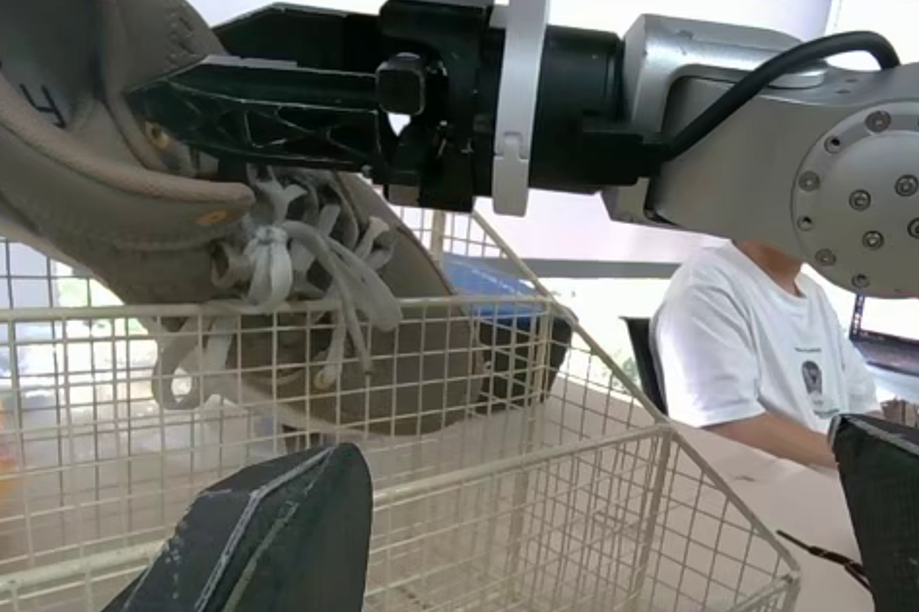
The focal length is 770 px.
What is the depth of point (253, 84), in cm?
18.8
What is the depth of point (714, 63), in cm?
20.1
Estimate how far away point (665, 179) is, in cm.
21.6
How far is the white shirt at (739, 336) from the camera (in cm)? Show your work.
Actual span ≈ 26.9 cm
Opposite edges: (651, 334), (847, 340)
Span in pixels = √((847 - 651)² + (340 - 334)²) = 196 px
Distance from the camera = focal length · actual span / span in pixels = 770 · 26.9 / 196 = 105.7 cm
